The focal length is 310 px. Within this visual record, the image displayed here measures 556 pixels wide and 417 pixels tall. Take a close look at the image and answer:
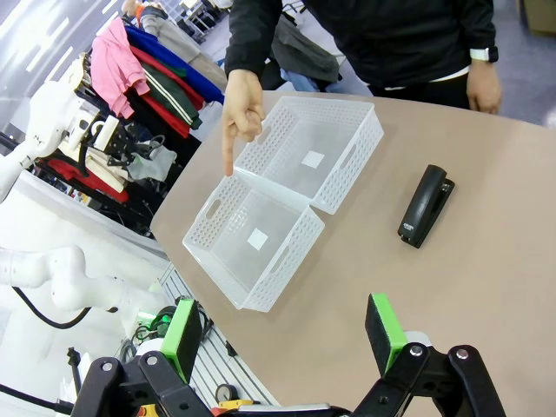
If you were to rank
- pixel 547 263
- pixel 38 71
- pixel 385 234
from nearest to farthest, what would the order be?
pixel 547 263
pixel 385 234
pixel 38 71

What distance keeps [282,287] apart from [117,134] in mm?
515

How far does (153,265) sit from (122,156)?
1.619 meters

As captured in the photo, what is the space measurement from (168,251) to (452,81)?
880mm

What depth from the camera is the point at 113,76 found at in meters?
1.562

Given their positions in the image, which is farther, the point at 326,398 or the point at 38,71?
the point at 38,71

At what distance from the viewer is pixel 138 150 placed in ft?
2.219

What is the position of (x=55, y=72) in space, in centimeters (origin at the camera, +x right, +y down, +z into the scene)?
(-335.8, -213.3, 355.7)

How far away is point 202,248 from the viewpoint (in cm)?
73.0

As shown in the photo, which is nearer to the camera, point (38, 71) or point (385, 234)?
point (385, 234)

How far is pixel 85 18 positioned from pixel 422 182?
5175mm

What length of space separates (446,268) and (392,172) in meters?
0.203

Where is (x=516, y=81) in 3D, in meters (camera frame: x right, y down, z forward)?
(1.366, -0.763, 1.322)

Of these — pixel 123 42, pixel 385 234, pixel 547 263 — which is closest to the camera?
pixel 547 263

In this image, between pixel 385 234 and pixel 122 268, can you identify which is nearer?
pixel 385 234

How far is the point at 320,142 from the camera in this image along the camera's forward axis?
0.682 m

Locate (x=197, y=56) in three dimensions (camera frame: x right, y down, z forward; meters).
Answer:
(-0.790, -1.543, 2.767)

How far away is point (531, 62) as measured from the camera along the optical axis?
1.281 m

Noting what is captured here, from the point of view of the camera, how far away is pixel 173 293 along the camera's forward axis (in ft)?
3.320

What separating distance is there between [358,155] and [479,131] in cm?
22.4

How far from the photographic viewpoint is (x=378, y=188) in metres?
0.530

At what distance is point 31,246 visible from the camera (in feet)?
4.814

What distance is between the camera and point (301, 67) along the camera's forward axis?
2.005 meters
